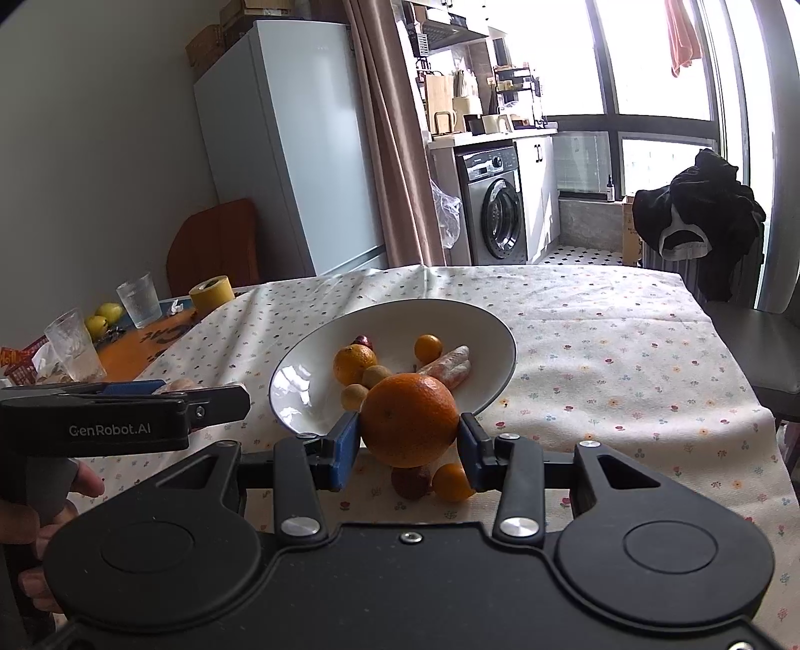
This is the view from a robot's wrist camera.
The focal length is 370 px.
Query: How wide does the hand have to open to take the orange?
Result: Approximately 36 millimetres
